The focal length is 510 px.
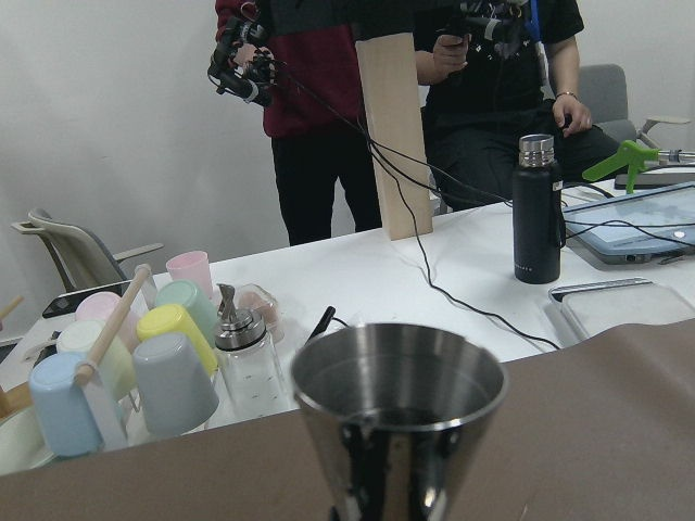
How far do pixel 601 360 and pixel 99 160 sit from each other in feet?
7.017

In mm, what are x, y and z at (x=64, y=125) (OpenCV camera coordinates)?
(-1140, -556, 2026)

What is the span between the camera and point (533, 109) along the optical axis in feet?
4.648

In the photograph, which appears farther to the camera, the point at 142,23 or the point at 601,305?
the point at 142,23

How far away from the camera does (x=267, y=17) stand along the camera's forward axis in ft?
2.944

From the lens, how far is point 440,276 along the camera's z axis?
2.902 feet

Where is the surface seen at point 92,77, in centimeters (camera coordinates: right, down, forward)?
(-100.7, -73.4, 198.7)

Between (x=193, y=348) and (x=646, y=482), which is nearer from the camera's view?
(x=646, y=482)

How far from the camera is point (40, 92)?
1968 millimetres

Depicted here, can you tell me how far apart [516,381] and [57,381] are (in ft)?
1.391

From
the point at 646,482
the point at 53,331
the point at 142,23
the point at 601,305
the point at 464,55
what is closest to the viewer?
the point at 646,482

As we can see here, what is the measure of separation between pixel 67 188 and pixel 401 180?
1694 mm

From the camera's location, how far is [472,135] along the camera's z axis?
1346 millimetres

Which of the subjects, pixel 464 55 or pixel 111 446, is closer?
pixel 111 446

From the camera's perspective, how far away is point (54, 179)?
6.856 ft

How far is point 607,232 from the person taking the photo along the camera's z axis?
859 mm

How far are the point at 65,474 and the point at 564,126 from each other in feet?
4.376

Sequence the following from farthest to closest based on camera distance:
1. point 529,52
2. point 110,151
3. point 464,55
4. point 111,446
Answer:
point 110,151 > point 529,52 > point 464,55 > point 111,446

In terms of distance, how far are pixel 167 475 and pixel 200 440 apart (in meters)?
0.041

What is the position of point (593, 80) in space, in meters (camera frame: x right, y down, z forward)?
(1.043, -0.777, 2.142)

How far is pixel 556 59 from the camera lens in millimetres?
1465

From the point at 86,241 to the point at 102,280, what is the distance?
10.9cm

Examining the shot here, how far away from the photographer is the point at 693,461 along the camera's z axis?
34.5 centimetres
